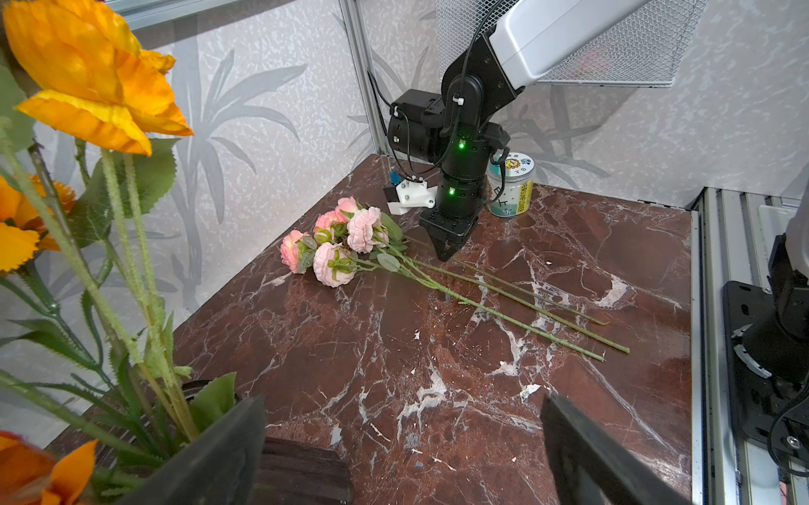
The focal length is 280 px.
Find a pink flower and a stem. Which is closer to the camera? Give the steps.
Pink flower: at (333, 260), depth ~ 48.8 cm
Stem: at (571, 325), depth ~ 38.9 cm
Compare the depths: 38.9 < 48.8
Answer: stem
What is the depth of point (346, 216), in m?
0.492
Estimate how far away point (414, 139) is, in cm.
35.0
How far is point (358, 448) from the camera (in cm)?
33.8
